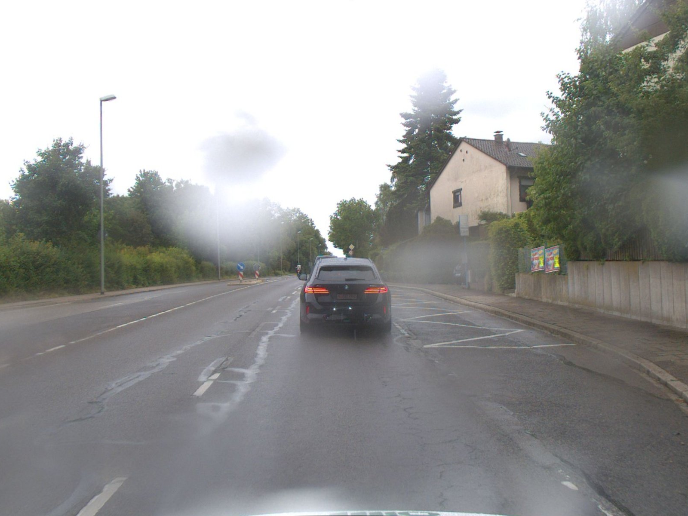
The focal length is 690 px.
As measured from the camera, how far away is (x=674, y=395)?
7404mm

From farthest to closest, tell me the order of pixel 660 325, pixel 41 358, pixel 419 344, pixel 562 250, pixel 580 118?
pixel 562 250 → pixel 580 118 → pixel 660 325 → pixel 419 344 → pixel 41 358

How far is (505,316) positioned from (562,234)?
2852mm

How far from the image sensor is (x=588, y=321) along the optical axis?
14516 mm

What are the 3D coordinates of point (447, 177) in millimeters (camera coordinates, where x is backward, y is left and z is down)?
(-50735, -7612, -5591)

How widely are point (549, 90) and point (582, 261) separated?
4.34m

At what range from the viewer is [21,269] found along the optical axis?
1245 inches

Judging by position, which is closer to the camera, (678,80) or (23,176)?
(678,80)

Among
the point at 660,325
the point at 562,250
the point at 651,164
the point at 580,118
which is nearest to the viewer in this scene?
the point at 660,325

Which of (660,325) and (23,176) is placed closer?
(660,325)

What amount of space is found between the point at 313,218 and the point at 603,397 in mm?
7090

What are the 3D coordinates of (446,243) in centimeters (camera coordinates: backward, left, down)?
(-4263, -630, -84)

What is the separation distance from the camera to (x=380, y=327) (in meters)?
13.4

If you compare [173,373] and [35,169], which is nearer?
[173,373]

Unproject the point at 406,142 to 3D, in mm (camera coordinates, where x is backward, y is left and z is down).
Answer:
(-61807, -5589, -9768)

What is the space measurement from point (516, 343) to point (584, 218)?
6363 millimetres

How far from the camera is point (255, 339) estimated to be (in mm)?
13161

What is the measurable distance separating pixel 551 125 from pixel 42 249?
26846mm

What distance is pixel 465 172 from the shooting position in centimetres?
4858

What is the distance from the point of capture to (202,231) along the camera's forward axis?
71.4 meters

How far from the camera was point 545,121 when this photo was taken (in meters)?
16.5

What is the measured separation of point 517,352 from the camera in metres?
11.0

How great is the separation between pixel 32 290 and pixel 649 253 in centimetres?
2753
